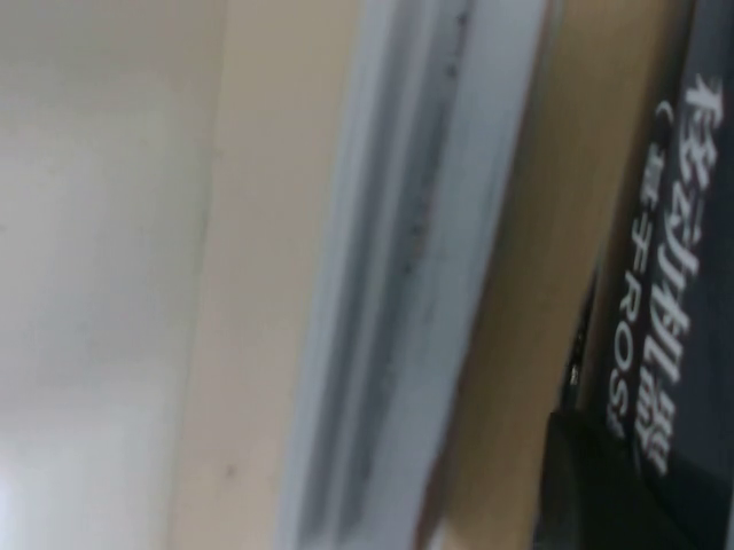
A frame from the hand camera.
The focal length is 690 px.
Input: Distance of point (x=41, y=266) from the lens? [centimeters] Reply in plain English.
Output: The camera is 12 cm from point (x=41, y=266).
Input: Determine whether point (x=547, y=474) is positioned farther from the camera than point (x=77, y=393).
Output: No.
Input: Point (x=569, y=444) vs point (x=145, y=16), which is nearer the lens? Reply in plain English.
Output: That's point (x=569, y=444).
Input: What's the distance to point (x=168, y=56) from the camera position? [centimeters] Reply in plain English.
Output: Maybe 14 cm.
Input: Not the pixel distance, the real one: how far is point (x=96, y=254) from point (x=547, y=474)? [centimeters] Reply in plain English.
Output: About 9 cm apart.
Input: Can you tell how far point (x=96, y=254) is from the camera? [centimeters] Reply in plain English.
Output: About 14 cm.
